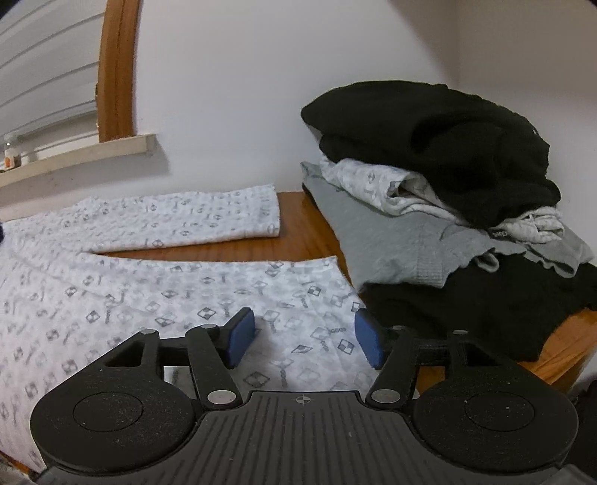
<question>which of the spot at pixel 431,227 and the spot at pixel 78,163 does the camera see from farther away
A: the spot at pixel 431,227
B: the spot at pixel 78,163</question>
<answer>B</answer>
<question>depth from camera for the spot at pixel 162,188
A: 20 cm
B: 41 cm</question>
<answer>B</answer>
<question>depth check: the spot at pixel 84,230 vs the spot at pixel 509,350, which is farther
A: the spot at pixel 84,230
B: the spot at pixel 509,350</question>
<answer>A</answer>
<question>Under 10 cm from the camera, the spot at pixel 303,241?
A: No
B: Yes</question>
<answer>A</answer>
